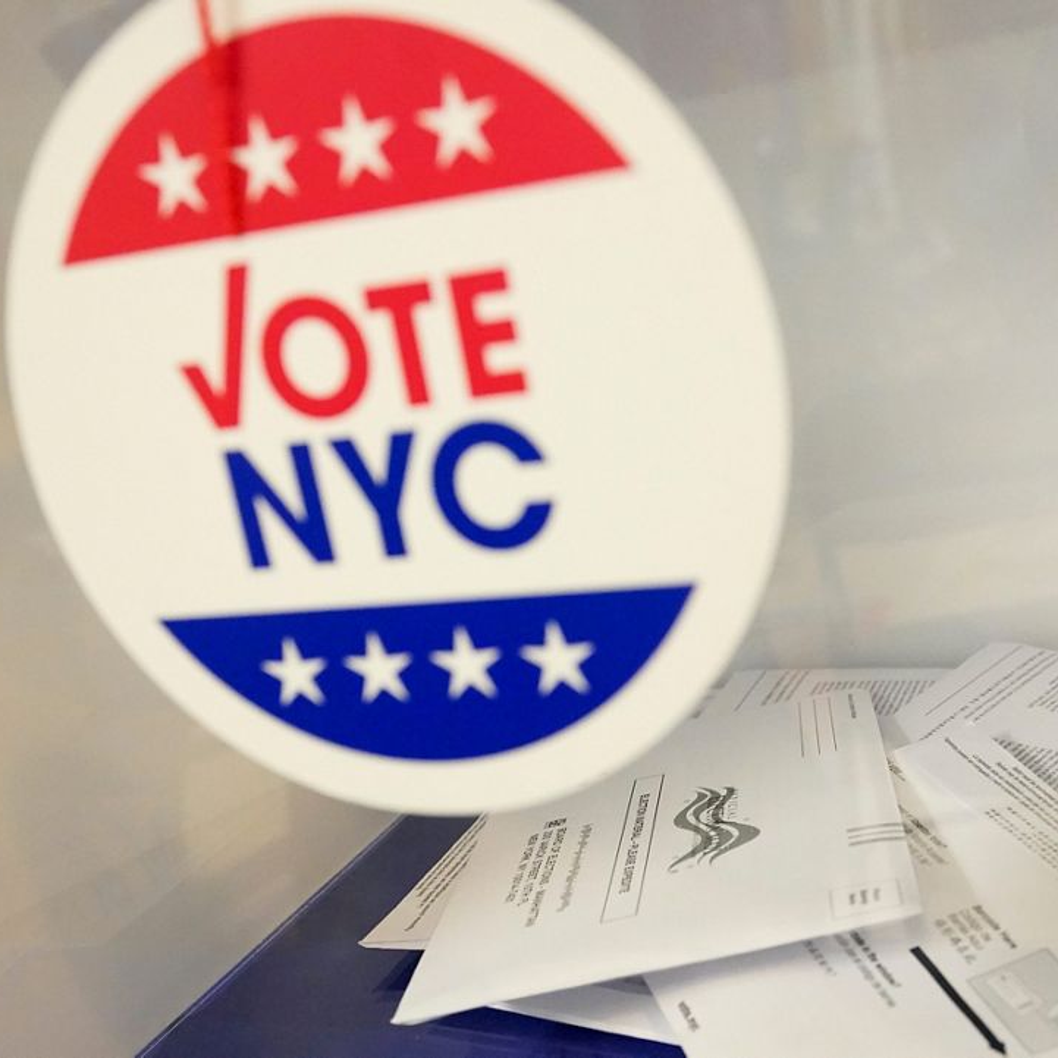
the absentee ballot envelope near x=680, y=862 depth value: 55.2 centimeters
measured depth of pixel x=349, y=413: 41.9 centimeters
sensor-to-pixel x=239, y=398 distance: 42.7 centimeters
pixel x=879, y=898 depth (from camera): 50.7 centimeters
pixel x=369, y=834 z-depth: 61.4 centimeters
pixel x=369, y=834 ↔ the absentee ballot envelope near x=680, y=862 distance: 14.7 centimeters
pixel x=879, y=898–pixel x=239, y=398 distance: 27.1 centimeters
